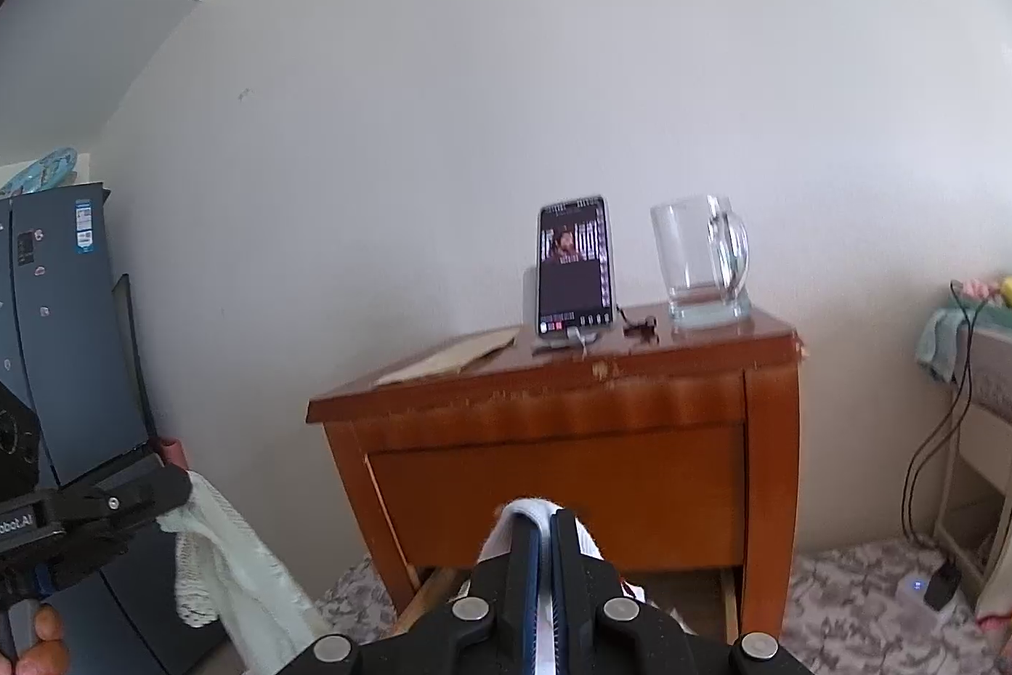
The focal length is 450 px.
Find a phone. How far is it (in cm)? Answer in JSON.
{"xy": [576, 265], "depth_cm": 42.2}
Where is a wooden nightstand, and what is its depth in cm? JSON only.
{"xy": [567, 443], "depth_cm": 39.0}
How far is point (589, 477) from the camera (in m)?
0.395
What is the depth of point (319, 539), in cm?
113.0
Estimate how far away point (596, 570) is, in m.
0.096
